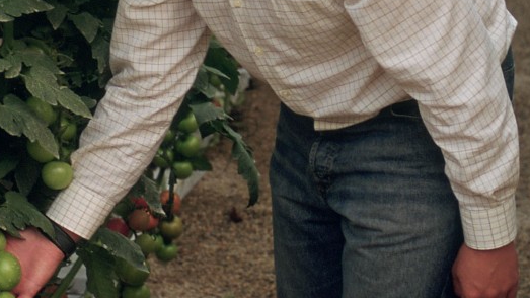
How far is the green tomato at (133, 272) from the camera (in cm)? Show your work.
Edges: (118, 273), (149, 273)
Real size ≈ 6.2 cm
Size in pixels = 149 - 118 = 31 px
Focal length ≈ 1240 px
Depth = focal length × real size / size in pixels = 1240 × 6.2 / 31 = 248.0 cm
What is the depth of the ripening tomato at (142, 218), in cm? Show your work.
Edges: (126, 220), (158, 220)
Real size ≈ 6.4 cm
Size in pixels = 158 - 126 = 32 px
Depth = focal length × real size / size in pixels = 1240 × 6.4 / 32 = 248.0 cm
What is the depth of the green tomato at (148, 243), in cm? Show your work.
Edges: (135, 242), (162, 242)
Real size ≈ 5.9 cm
Size in pixels = 162 - 135 = 27 px
Depth = focal length × real size / size in pixels = 1240 × 5.9 / 27 = 271.0 cm
